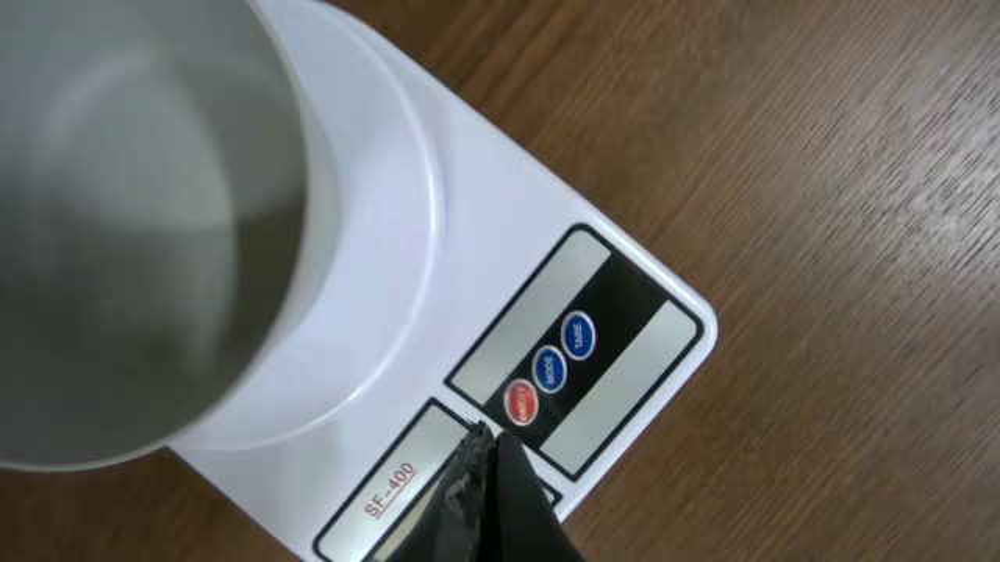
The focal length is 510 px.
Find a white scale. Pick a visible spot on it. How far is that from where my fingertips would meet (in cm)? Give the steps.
Where the fingertips would meet: at (495, 461), depth ≈ 9.5 cm
White scale: at (516, 322), depth ≈ 16.3 cm
Forward = object depth - fingertip depth = 16.3 - 9.5 = 6.8 cm
Right of the fingertips ≈ 0.6 cm
Down from the fingertips ≈ -2.1 cm
Total distance = √(forward² + right² + down²) = √(6.8² + 0.6² + (-2.1)²) = 7.1 cm
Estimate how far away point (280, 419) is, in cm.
15.2
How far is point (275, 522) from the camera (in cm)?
17.0
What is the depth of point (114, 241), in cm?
15.0
